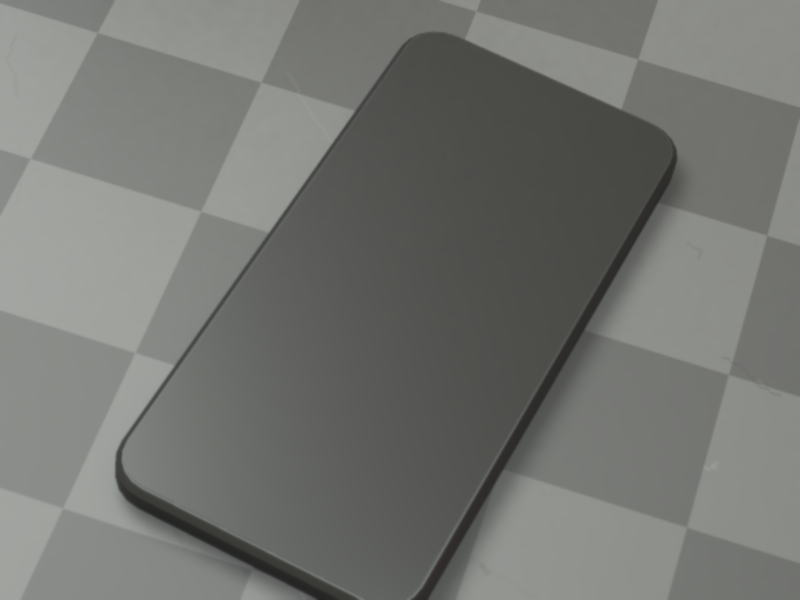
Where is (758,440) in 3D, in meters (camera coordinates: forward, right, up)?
(0.547, 0.084, -0.033)

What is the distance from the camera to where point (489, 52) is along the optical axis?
0.598 meters

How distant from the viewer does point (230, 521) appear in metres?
0.511

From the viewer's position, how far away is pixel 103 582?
1.669ft

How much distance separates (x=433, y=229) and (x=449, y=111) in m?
0.038

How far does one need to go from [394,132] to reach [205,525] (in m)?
0.121

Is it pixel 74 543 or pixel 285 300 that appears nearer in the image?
pixel 74 543

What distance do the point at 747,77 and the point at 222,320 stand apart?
16.3 centimetres

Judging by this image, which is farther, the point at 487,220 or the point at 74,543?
the point at 487,220

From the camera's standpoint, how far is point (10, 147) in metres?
0.576

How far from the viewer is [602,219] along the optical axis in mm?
570

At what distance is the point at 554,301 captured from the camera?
21.82 inches

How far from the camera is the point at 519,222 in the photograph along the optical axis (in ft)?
1.860

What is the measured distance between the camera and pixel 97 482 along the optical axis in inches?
20.60

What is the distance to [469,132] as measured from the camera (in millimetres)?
582

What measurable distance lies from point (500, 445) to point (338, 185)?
82mm

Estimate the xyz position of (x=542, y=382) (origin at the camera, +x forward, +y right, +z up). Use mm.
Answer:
(541, 33, -19)

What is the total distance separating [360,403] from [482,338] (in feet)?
0.114

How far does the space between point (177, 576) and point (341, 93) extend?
0.477 ft

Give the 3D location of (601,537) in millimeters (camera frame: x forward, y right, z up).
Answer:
(527, 46, -54)
